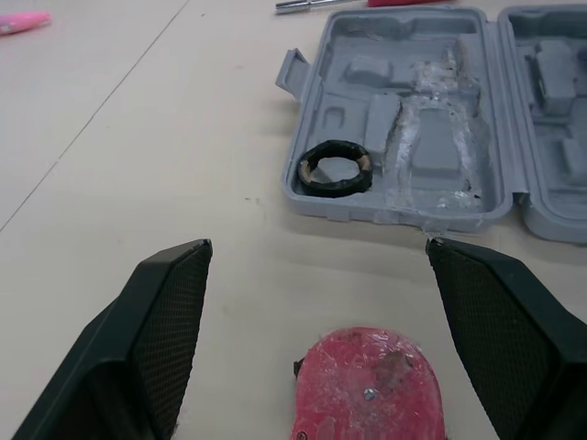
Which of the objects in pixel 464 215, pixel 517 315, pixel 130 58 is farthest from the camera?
pixel 130 58

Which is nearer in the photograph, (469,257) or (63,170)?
(469,257)

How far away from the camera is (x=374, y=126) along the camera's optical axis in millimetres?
223

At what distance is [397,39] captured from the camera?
28.3cm

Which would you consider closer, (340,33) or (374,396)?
(374,396)

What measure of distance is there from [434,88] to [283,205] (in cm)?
13.4

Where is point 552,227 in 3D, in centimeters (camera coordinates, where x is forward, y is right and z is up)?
(16.6, 12.2, -0.3)

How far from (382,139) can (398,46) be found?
11.2cm

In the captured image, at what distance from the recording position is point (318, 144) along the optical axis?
0.22 metres

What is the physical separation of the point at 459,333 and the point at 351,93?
0.652 ft

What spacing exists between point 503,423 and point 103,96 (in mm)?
352

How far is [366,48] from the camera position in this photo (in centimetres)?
28.3

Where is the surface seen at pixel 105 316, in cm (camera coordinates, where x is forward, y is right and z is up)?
(6.4, -3.3, -1.7)

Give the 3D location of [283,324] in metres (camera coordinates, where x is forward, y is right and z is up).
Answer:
(0.175, -0.004, -0.051)

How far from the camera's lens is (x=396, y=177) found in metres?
0.21

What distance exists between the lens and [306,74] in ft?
0.81

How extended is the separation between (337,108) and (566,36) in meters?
0.18

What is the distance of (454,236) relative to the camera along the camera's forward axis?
0.610ft

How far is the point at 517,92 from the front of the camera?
218mm

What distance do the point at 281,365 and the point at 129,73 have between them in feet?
0.97

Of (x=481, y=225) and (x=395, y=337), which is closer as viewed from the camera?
(x=395, y=337)

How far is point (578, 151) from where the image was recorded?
19.6cm

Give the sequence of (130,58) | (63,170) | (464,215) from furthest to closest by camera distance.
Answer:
(130,58)
(63,170)
(464,215)
